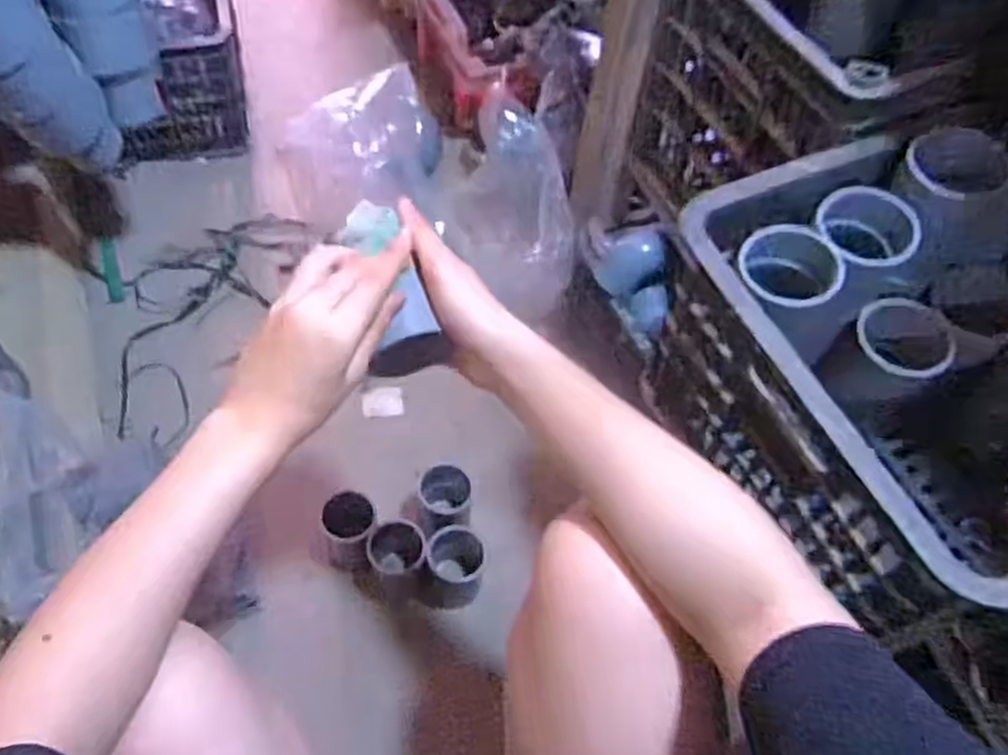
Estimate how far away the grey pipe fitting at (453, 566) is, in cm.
88.9
